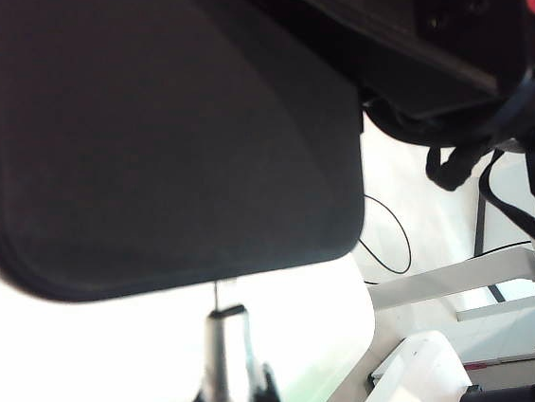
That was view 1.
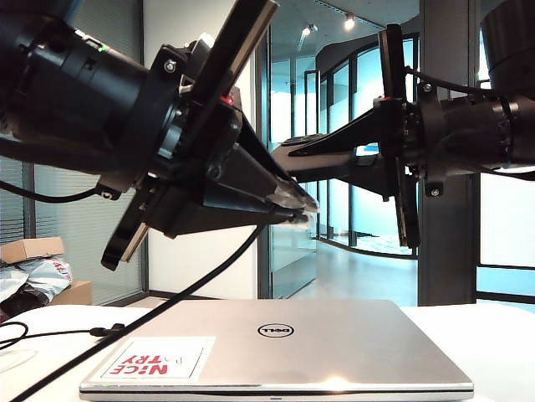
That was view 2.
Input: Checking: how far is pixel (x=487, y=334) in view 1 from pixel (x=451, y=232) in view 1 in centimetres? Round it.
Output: 114 centimetres
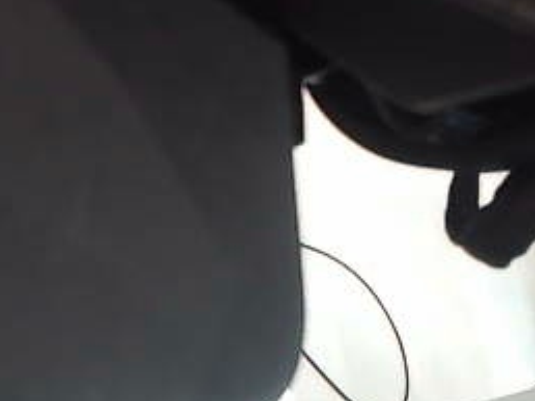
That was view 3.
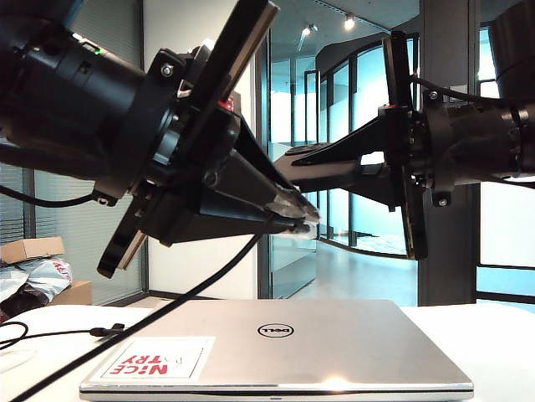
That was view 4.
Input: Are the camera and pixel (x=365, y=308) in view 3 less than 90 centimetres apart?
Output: no
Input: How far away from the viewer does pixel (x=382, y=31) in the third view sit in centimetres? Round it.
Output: 12 centimetres
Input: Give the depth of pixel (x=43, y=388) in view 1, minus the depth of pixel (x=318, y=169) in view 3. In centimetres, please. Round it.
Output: -194 centimetres
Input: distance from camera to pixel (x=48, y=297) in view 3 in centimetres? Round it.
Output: 8 centimetres
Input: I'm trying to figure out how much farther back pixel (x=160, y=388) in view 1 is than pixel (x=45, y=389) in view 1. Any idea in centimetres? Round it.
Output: 4 centimetres
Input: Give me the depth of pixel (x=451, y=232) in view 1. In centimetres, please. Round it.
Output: 253 centimetres
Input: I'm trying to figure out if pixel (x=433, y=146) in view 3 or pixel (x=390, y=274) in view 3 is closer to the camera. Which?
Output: pixel (x=433, y=146) in view 3
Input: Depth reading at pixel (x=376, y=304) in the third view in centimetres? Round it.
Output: 213 centimetres
